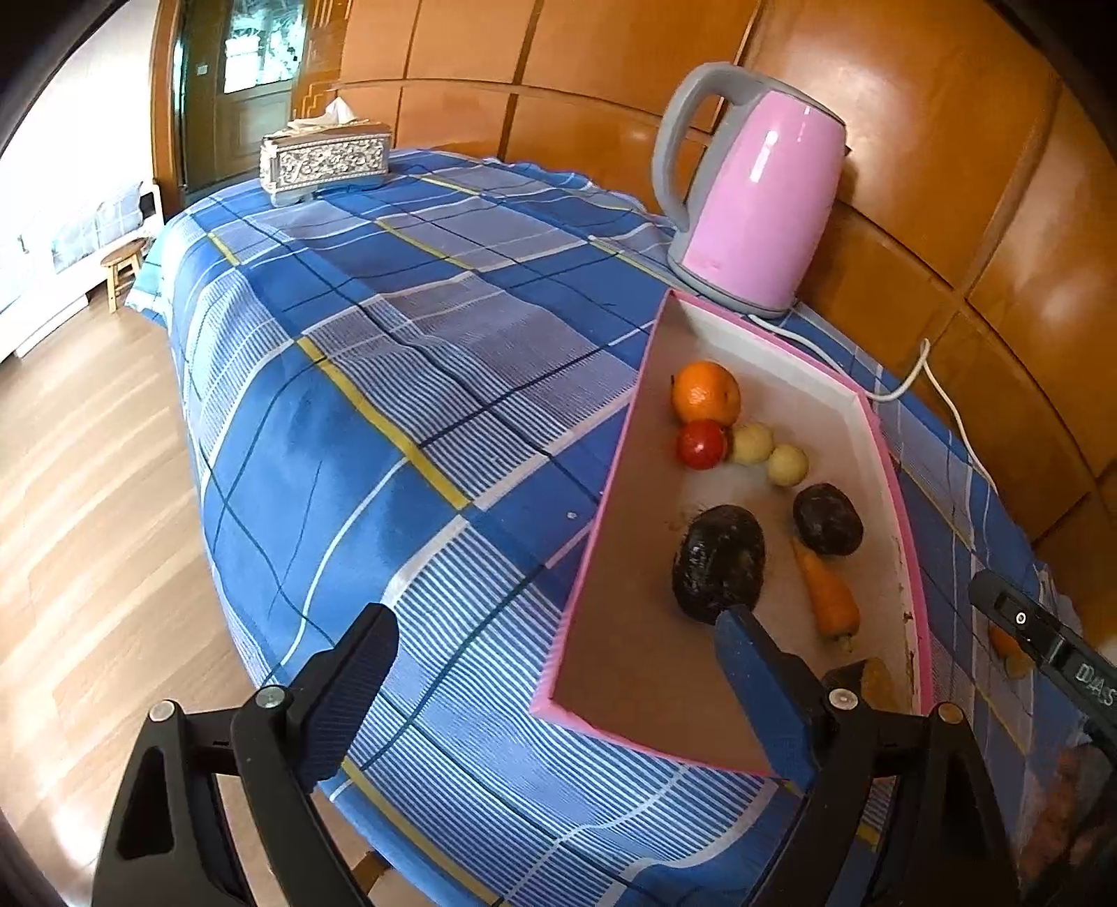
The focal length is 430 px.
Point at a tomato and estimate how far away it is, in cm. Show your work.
Position in the image: (704, 445)
Endpoints: (702, 420), (702, 469)
Size in pixels = 469 - 420 = 49 px
Actual size ≈ 2.5 cm
Depth = focal length · actual size / size in pixels = 430 · 2.5 / 49 = 21.9 cm
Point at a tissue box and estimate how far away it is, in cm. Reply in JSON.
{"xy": [304, 158], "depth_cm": 34.0}
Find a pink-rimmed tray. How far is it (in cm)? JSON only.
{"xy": [634, 675], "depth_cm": 14.6}
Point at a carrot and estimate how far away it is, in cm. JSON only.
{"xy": [831, 599], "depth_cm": 16.7}
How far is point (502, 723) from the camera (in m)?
0.15
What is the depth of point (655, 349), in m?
0.25
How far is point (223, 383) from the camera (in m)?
0.22
